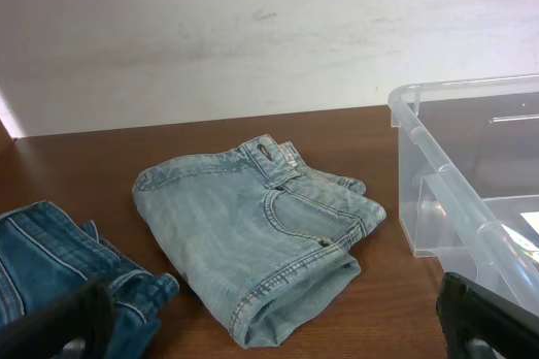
distance left right from fingers to the denim at (x=258, y=220)? Answer: 0.8 in to the left.
I'd like the distance from the camera to the denim at (x=258, y=220). Answer: 13.1 in.
